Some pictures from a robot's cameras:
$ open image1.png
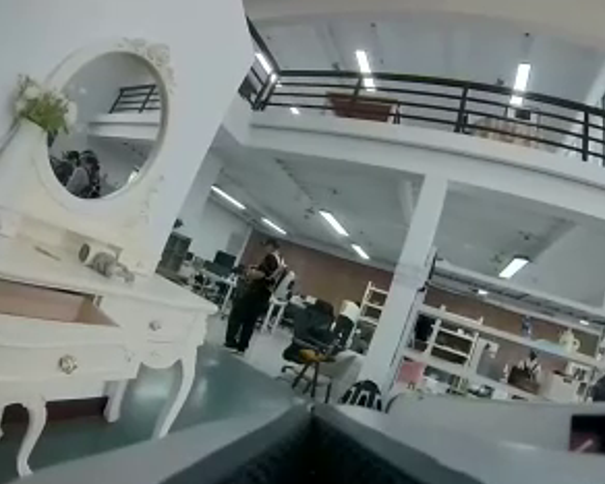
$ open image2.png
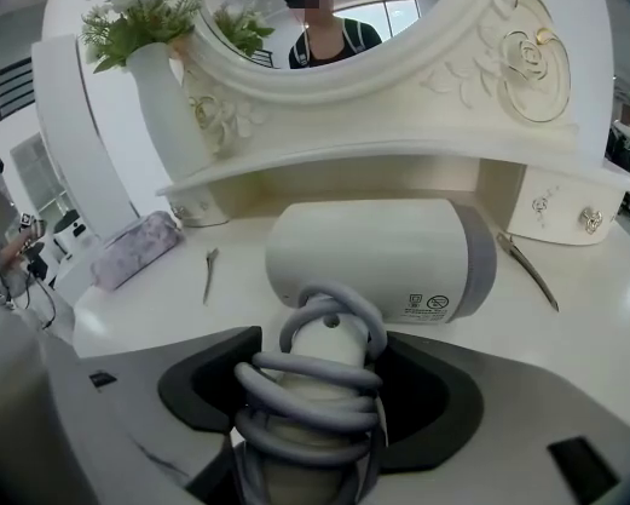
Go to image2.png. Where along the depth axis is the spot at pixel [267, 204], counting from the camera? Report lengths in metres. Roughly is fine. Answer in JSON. {"answer_m": 0.3}
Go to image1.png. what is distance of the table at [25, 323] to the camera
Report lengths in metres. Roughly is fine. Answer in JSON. {"answer_m": 0.4}
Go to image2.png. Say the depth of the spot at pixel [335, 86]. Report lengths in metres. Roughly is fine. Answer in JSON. {"answer_m": 0.2}
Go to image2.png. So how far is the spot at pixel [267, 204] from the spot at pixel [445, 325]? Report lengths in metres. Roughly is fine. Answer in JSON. {"answer_m": 0.3}
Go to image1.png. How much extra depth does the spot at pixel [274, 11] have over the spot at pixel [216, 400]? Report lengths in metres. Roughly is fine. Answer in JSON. {"answer_m": 2.2}
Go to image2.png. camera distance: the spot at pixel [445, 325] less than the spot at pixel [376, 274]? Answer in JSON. {"answer": false}
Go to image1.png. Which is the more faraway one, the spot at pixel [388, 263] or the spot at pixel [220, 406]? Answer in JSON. {"answer": "spot at pixel [388, 263]"}
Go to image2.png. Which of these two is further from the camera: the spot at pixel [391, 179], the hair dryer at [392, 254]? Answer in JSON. {"answer": "spot at pixel [391, 179]"}
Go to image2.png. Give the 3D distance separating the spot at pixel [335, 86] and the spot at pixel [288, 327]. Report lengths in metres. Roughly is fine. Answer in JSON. {"answer_m": 0.3}
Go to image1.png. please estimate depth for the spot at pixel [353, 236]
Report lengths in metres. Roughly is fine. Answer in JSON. {"answer_m": 5.5}
